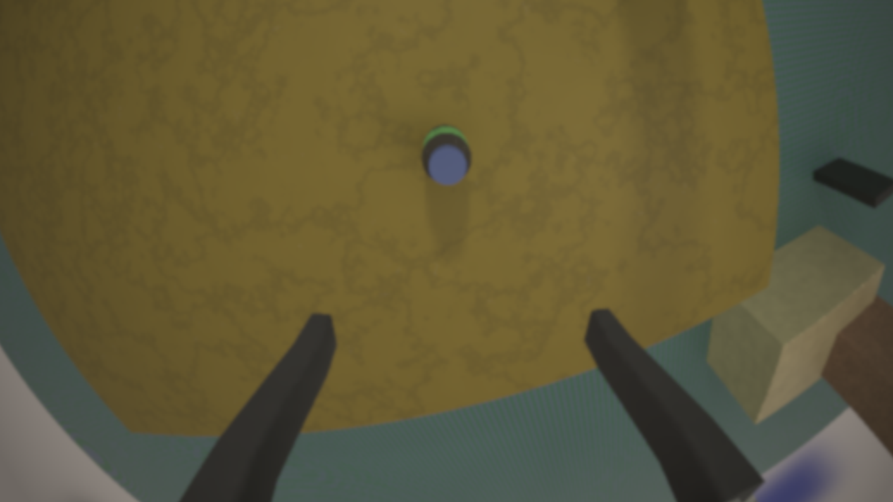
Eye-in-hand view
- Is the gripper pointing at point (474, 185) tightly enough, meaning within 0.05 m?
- yes
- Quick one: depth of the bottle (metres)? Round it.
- 0.29 m
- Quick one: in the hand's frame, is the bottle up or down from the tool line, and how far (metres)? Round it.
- up 0.03 m
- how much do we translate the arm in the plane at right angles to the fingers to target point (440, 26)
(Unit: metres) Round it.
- left 0.01 m / up 0.14 m
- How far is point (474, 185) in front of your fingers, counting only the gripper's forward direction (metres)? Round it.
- 0.26 m
